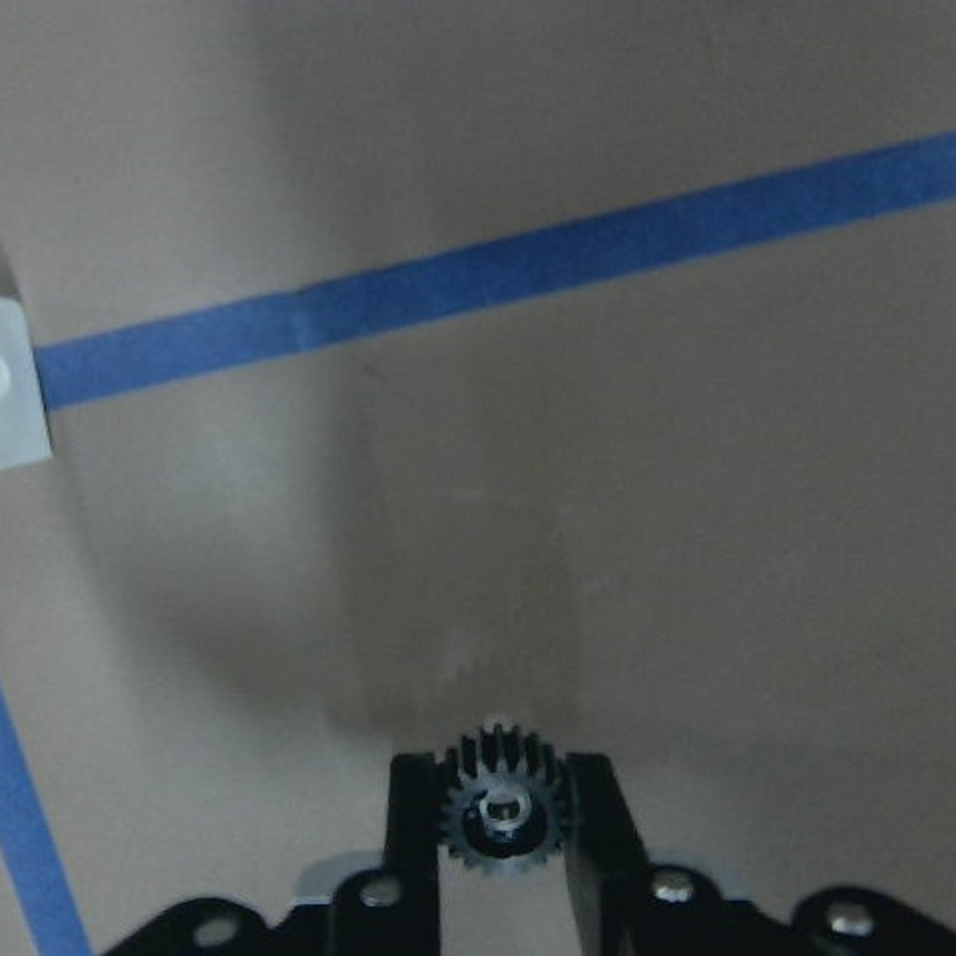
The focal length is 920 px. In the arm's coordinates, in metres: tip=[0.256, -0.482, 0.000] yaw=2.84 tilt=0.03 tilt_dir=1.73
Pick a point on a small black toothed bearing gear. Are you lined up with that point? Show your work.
Small black toothed bearing gear: pixel (504, 817)
Where the gripper would land: (499, 812)
Gap right in the image: about 0.000 m
Gap up in the image: about 0.005 m
Image right, in the arm's axes = (cos(yaw), sin(yaw)) = (cos(2.84), sin(2.84)) = (-0.955, 0.297)
Image up, in the arm's axes = (-sin(yaw), cos(yaw)) = (-0.297, -0.955)
Move = gap right * image right + gap up * image up = 0.000 * (-0.955, 0.297) + 0.005 * (-0.297, -0.955) = (-0.001, -0.005) m
Goal = tip + move = (0.256, -0.482) + (-0.001, -0.005) = (0.255, -0.487) m
Distance to move = sqrt((-0.001)^2 + (-0.005)^2) = 0.005 m
Lined up (within 0.02 m)? 0.005 < 0.02, so yes
